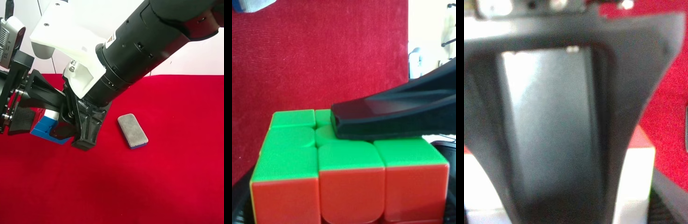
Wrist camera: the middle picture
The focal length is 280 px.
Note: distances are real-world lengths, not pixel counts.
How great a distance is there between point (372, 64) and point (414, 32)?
2.19m

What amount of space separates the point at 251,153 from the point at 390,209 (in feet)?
1.05

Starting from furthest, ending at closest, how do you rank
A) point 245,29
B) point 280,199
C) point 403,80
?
point 403,80
point 245,29
point 280,199

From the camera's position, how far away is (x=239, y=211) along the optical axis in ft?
0.23

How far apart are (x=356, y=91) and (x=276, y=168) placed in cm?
52.5

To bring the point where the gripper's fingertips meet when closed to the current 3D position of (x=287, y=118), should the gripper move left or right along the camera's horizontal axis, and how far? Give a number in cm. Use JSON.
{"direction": "left", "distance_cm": 2.2}

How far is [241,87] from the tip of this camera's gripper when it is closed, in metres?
0.26

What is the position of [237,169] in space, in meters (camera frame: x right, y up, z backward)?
(-0.133, -0.072, -0.355)

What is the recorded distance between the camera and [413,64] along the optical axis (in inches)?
56.23

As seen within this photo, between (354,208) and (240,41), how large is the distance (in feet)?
1.01

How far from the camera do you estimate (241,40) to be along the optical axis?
33.7 cm

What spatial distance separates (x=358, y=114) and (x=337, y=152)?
0.063ft

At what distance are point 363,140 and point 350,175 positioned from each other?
0.02 metres

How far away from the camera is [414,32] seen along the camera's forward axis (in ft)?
8.73

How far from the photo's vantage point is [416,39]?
9.009 feet

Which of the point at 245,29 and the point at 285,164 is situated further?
the point at 245,29

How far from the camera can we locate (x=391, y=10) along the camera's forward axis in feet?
2.28

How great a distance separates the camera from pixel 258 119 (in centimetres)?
37.4

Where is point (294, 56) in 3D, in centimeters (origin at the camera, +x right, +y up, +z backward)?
(-7.3, 8.2, -41.9)

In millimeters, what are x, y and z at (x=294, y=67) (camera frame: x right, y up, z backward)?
(-73, 66, -422)

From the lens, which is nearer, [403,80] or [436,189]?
[436,189]

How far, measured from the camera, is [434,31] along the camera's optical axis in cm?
317.7

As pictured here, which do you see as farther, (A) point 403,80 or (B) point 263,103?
(A) point 403,80

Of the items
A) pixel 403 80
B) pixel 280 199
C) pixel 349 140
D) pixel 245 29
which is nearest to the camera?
pixel 280 199

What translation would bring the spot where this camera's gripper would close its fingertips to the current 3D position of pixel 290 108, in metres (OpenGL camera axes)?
(-0.080, 0.033, -0.304)

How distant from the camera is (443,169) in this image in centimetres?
7.9

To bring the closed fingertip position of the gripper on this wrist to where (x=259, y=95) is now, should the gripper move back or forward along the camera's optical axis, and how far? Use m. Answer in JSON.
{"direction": "forward", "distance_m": 0.250}
